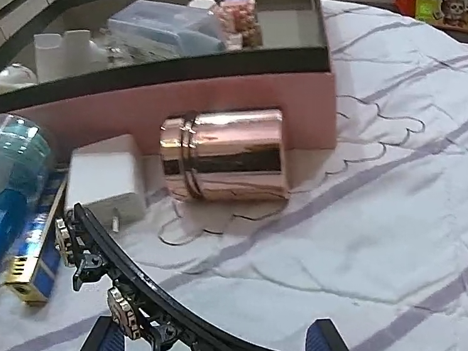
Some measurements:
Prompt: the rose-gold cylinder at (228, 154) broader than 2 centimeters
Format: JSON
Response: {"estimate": true}

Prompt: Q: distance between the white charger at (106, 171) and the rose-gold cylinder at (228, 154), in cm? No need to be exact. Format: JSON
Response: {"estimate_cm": 7}

